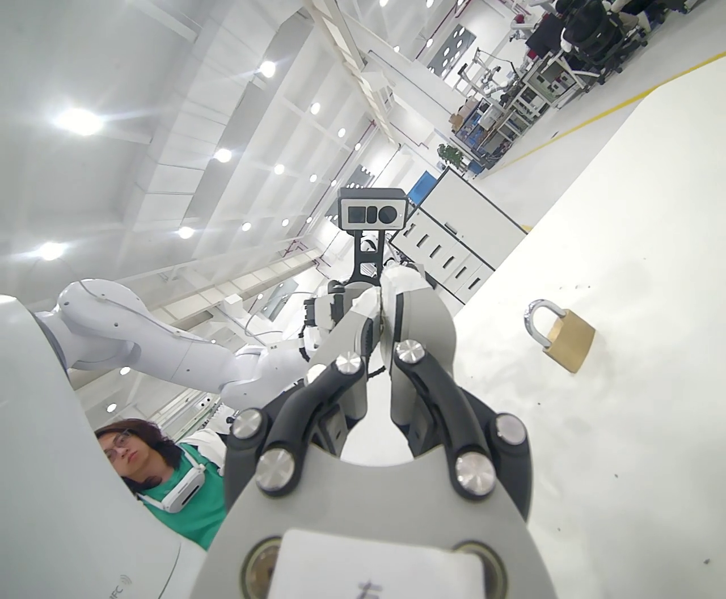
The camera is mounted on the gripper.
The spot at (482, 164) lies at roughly 19.1 feet from the camera.
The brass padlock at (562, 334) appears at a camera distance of 0.7 feet.
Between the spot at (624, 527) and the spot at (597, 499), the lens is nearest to the spot at (624, 527).
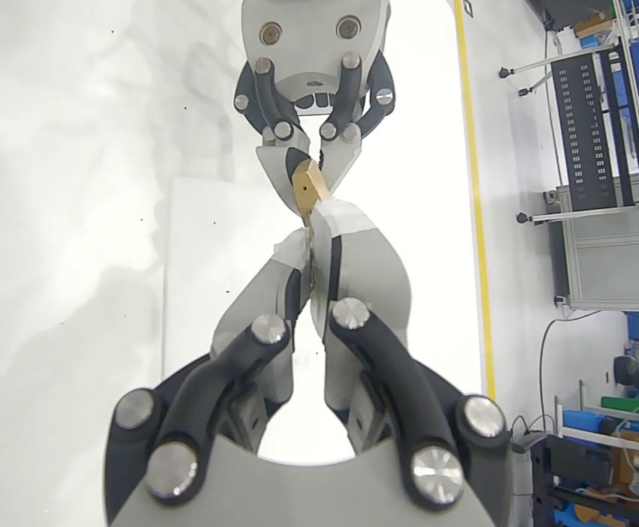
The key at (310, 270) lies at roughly 0.4 feet from the camera.
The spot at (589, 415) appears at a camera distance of 8.8 feet.
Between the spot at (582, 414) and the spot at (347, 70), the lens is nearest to the spot at (347, 70).
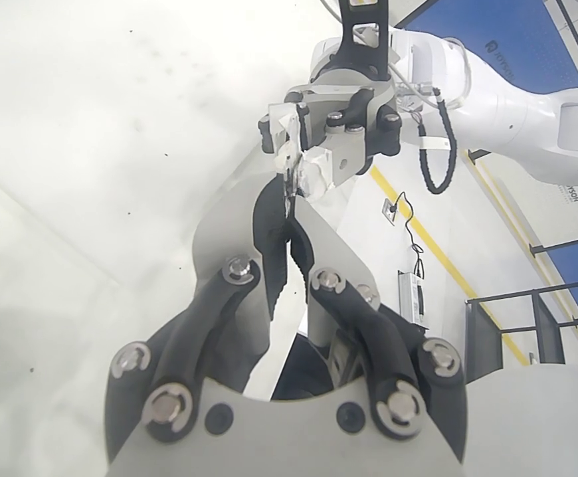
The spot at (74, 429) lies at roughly 0.6 feet from the camera.
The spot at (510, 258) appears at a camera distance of 10.4 feet.
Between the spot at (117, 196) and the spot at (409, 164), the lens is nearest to the spot at (117, 196).
